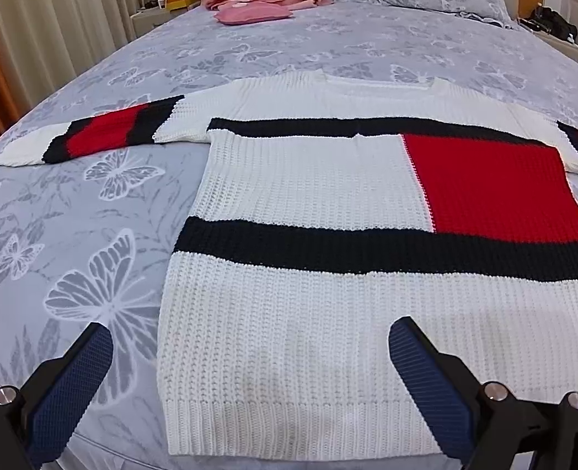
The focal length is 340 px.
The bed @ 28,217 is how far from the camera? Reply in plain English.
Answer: The estimated depth of the bed @ 28,217 from the camera is 31.7 cm.
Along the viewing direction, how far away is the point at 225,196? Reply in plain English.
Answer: The estimated depth of the point at 225,196 from the camera is 31.4 cm.
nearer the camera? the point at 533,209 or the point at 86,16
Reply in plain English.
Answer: Between the point at 86,16 and the point at 533,209, the nearer to the camera turns out to be the point at 533,209.
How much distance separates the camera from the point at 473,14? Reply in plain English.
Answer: From where the picture was taken, the point at 473,14 is about 109.3 cm away.
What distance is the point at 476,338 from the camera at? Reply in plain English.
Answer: The camera is separated from the point at 476,338 by 20.7 cm.
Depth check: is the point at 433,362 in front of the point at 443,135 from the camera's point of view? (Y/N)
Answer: Y
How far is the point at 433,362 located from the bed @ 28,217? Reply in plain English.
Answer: Taking depth into account, the point at 433,362 and the bed @ 28,217 are 42.1 cm apart.
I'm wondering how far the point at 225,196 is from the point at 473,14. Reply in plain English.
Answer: The vector from the point at 473,14 to the point at 225,196 has a length of 149.4 cm.
